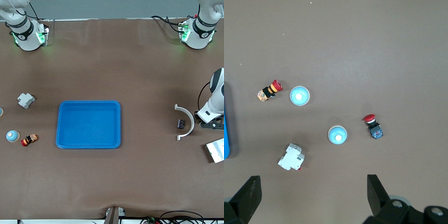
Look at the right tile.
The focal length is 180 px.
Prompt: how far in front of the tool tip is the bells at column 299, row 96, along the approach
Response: 40.6cm

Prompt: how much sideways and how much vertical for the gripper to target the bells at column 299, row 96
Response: 6.6cm to the left, then 6.4cm up

